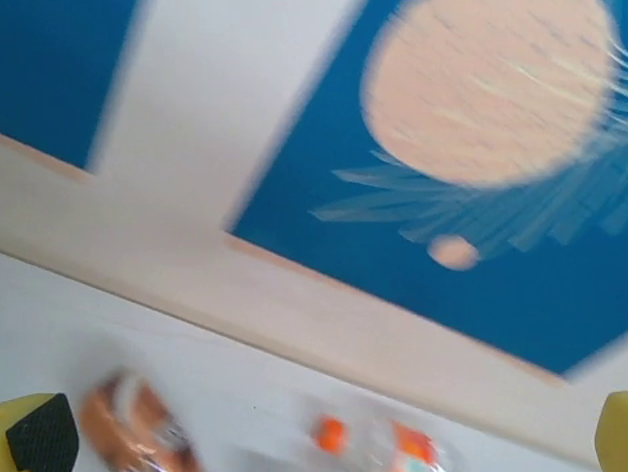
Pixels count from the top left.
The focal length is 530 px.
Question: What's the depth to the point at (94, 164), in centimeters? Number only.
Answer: 43.9

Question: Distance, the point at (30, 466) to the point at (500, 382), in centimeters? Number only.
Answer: 58.7

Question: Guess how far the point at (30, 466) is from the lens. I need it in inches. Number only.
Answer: 3.3

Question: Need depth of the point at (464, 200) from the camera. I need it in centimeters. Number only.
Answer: 43.5

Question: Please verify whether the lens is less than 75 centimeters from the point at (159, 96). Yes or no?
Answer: Yes.

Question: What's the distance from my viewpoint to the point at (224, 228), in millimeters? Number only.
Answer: 475

